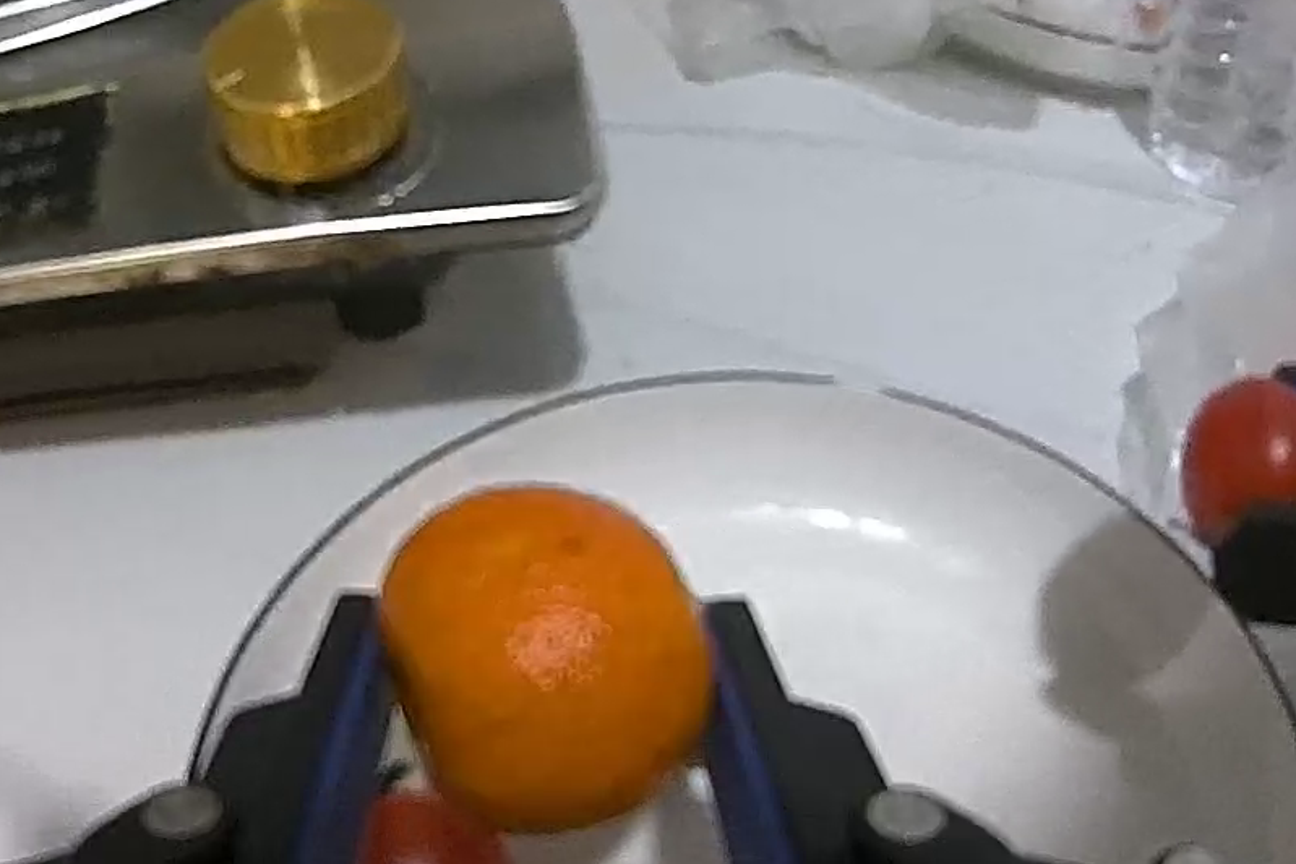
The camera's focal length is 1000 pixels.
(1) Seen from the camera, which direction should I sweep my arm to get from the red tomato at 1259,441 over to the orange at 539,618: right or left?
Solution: left
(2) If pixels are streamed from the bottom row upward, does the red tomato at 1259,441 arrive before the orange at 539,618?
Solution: no
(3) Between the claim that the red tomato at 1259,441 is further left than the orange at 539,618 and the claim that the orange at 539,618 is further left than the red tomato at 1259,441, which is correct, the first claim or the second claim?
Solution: the second claim
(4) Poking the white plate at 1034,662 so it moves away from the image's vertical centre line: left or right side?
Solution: left
